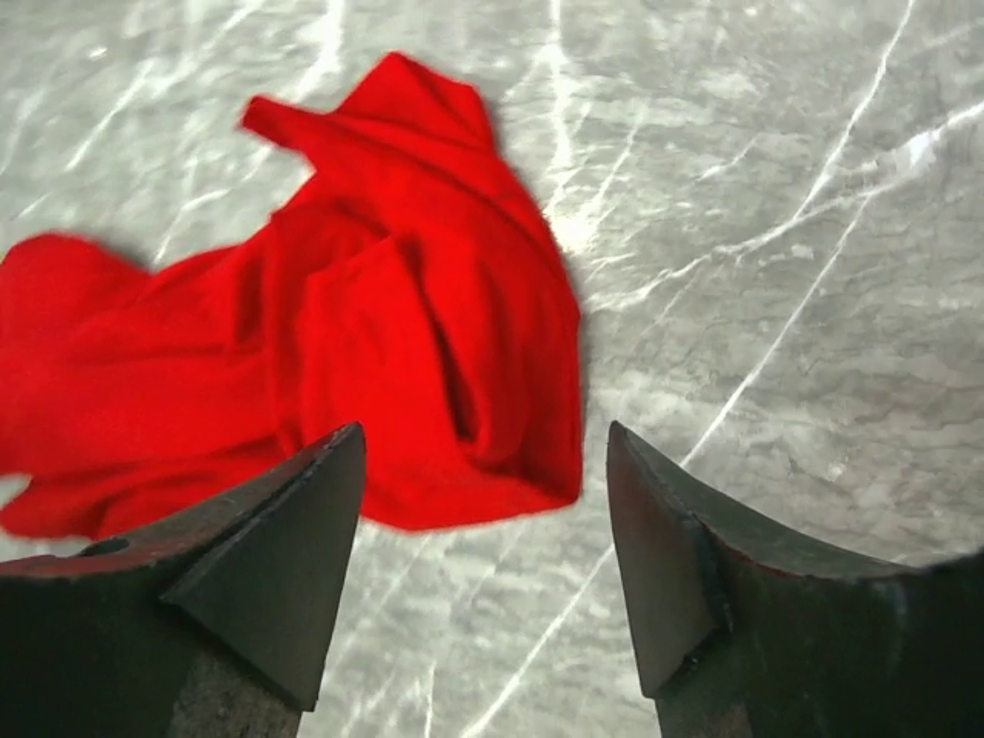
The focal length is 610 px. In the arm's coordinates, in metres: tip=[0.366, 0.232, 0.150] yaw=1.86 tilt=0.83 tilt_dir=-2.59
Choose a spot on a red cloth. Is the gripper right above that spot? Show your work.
Red cloth: at (402, 303)
Spot straight below the gripper: (573, 384)
Gap right in the picture ≈ -0.066 m
Gap up in the picture ≈ 0.035 m
Picture right, in the arm's axes = (cos(yaw), sin(yaw)) = (cos(1.86), sin(1.86)) = (-0.285, 0.958)
Picture up, in the arm's axes = (-sin(yaw), cos(yaw)) = (-0.958, -0.285)
Move = gap right × picture right + gap up × picture up = -0.066 × (-0.285, 0.958) + 0.035 × (-0.958, -0.285) = (-0.015, -0.073) m
Target = tip + move = (0.366, 0.232) + (-0.015, -0.073) = (0.351, 0.159) m
Length of the move = √((-0.015)² + (-0.073)²) = 0.075 m
Lined up (within 0.02 m)? 0.075 ≥ 0.02, so no
